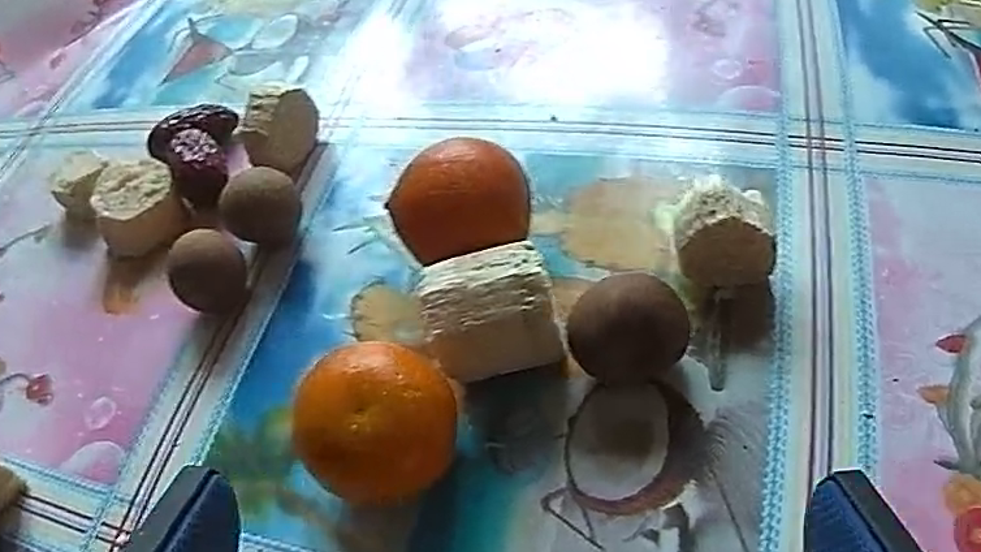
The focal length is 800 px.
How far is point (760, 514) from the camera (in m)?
0.150
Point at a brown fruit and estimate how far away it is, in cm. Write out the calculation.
Position in the image: (627, 331)
Edge pixels: (567, 334), (690, 321)
Apparent span = √((690 - 567)² + (334 - 321)²) = 124 px
Real span ≈ 2.6 cm
Distance from the camera = focal length · real span / apparent span = 800 · 2.6 / 124 = 16.8 cm
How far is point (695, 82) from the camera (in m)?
0.239
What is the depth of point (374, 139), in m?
0.245
